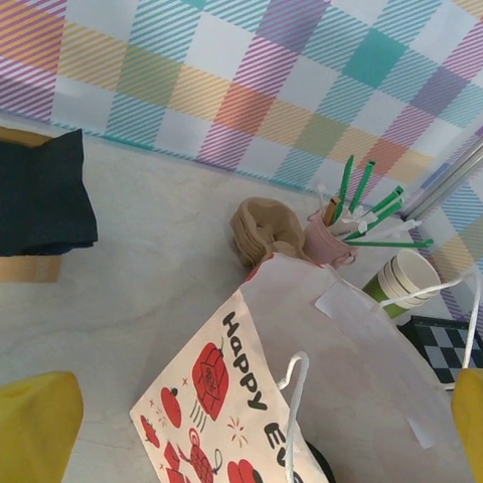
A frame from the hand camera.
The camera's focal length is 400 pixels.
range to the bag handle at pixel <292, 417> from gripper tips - 148 millimetres
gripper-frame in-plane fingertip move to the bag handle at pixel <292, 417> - 16 millimetres to the right, 116 millimetres down
